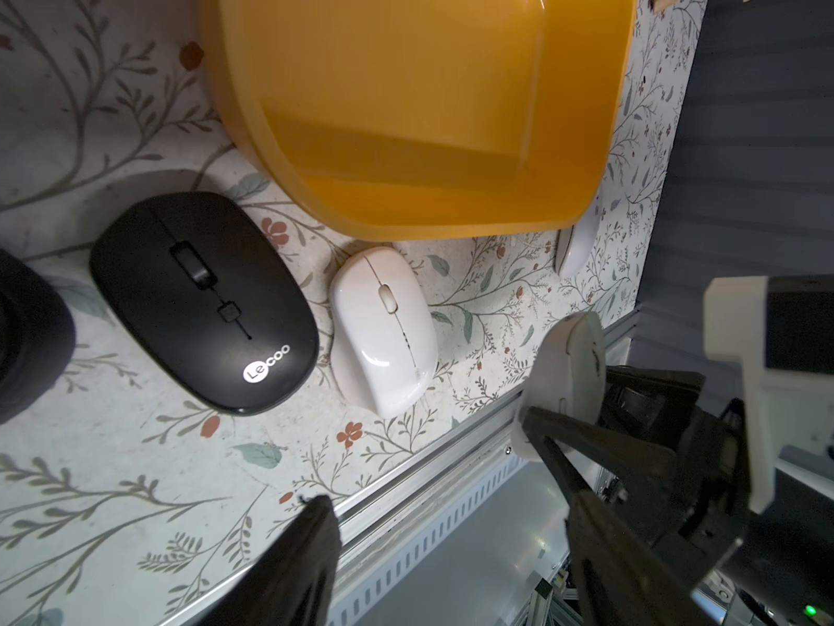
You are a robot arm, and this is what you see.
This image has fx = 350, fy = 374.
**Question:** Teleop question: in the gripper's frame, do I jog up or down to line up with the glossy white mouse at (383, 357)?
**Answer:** Down

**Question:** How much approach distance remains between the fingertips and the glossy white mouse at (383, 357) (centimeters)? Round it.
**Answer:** 10 cm

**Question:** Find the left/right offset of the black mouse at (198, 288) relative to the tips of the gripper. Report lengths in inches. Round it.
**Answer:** 4 in to the left

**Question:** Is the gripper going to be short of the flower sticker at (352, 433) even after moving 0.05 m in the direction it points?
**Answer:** Yes

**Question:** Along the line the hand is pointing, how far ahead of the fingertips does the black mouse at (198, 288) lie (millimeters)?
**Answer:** 57 mm

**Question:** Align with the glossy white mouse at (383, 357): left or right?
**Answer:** Left

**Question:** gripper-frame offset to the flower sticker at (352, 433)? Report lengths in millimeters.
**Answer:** 65 mm to the left, 86 mm down and 113 mm forward

